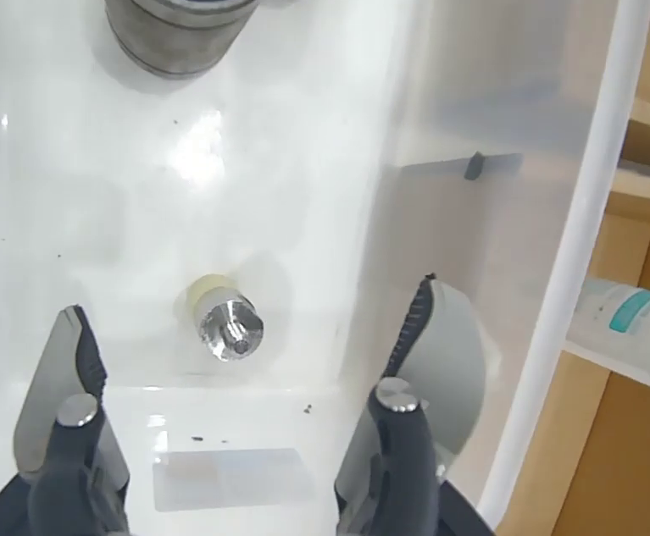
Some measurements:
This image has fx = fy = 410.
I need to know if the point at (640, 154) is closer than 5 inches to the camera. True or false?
False
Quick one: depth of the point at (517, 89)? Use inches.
About 5.9 inches
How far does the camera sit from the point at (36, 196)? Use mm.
About 150 millimeters
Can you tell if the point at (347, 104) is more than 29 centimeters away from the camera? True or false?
False
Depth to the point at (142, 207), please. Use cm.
About 16.8 centimeters
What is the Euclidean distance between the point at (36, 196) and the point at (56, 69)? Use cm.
About 5.0 centimeters
